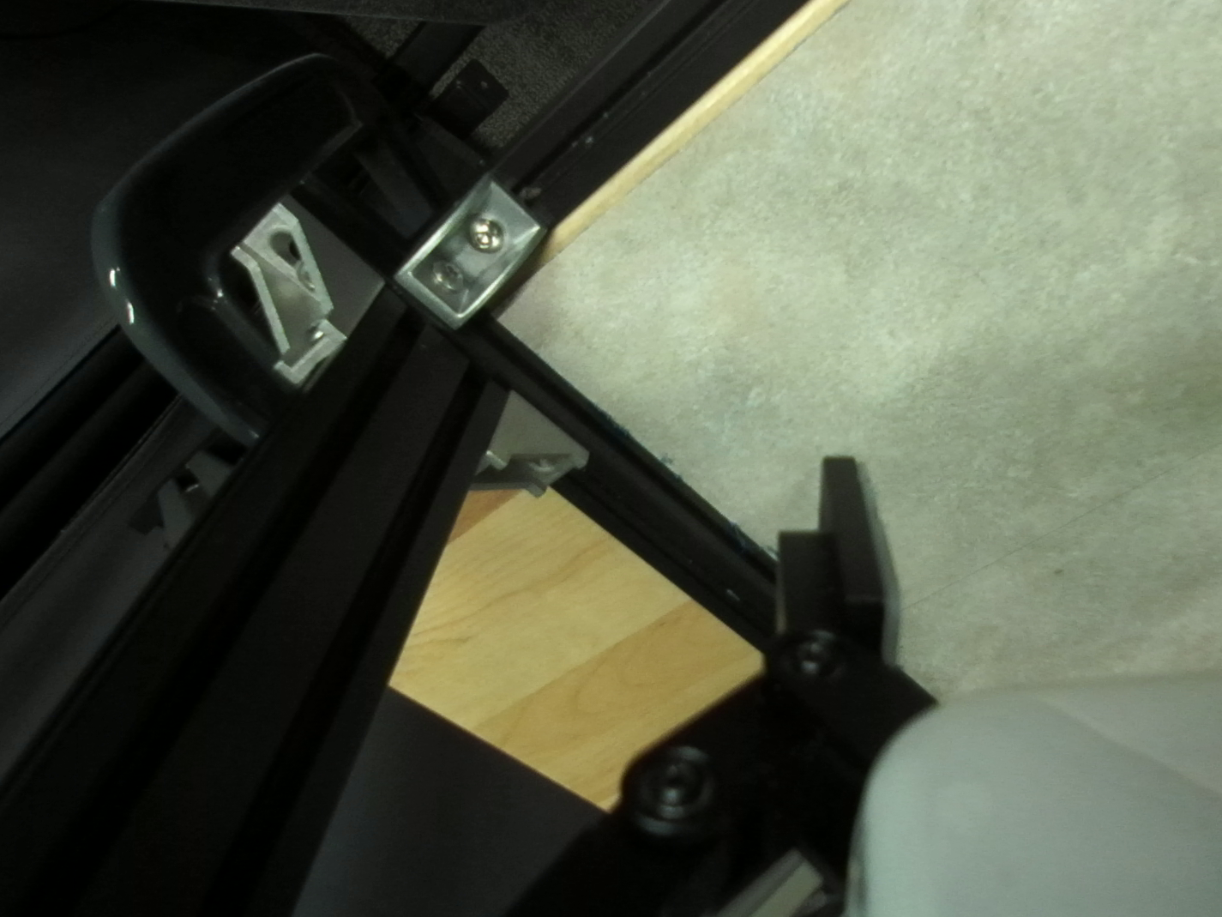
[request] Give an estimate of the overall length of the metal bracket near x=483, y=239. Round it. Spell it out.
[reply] Three centimetres.
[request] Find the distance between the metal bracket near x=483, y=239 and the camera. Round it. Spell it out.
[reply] Twenty-three centimetres.
